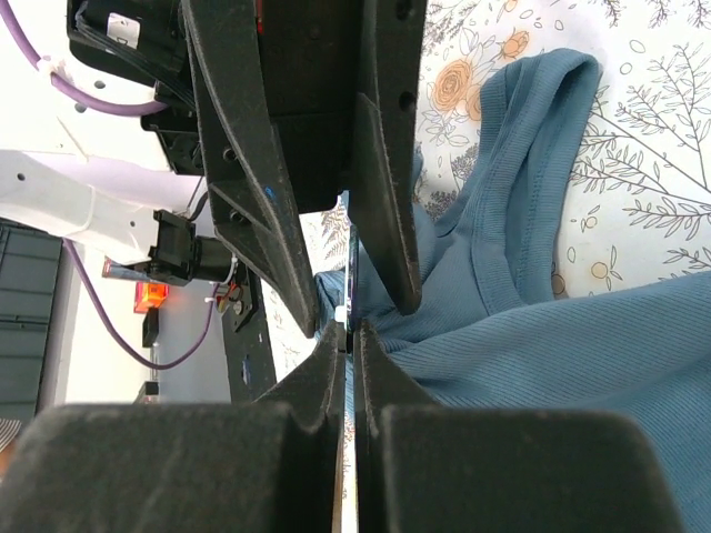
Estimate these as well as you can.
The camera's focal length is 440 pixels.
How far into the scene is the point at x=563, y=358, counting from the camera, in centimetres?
17.7 centimetres.
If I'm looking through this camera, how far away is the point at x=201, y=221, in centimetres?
79.7 centimetres.
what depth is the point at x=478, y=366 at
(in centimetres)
18.0 centimetres.
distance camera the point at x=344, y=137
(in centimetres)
18.8 centimetres.
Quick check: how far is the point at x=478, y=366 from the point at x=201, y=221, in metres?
0.713 metres.
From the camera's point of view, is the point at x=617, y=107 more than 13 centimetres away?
Yes.
